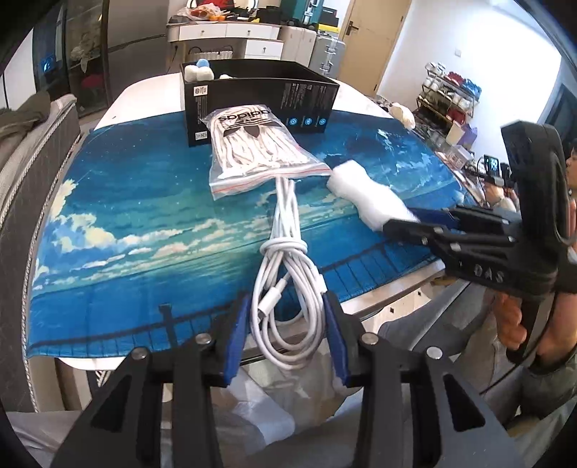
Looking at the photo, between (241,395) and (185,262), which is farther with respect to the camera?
(241,395)

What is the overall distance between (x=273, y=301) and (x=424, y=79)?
3.191 meters

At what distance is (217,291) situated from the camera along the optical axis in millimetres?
128

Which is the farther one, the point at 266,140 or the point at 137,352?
the point at 266,140

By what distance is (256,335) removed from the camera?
101 millimetres

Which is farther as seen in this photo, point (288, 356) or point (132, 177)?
point (132, 177)

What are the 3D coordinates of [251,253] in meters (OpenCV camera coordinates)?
(-0.023, 0.009, 0.147)

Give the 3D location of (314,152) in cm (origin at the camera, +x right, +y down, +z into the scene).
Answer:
(3.0, -9.3, 22.3)

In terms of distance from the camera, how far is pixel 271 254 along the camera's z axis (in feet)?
0.409

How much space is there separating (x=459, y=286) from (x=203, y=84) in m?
0.510

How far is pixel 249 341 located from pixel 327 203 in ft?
0.411

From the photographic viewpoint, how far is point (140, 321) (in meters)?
0.106

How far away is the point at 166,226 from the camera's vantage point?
0.144 m

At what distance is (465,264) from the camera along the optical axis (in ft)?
0.366

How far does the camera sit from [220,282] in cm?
13.2

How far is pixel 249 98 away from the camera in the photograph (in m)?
0.178

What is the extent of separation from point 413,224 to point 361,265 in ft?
0.163
